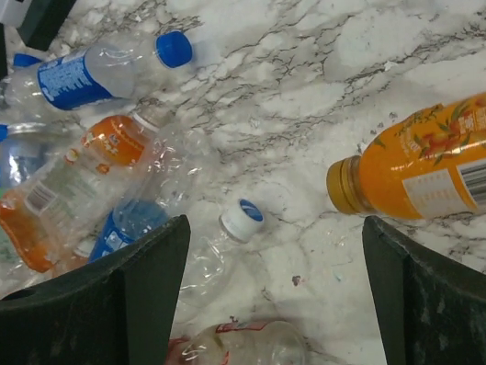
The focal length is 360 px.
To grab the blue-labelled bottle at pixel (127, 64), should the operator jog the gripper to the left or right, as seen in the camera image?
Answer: Left.
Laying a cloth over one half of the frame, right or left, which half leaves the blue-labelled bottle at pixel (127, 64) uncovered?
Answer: Right.
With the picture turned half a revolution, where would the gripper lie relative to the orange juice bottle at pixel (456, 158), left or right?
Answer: Right.
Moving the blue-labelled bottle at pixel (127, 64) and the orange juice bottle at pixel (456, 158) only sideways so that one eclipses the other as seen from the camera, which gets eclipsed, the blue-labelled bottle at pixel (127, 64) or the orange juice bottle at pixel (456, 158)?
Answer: The blue-labelled bottle.
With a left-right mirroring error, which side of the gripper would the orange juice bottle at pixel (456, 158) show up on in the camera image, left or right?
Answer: Left.
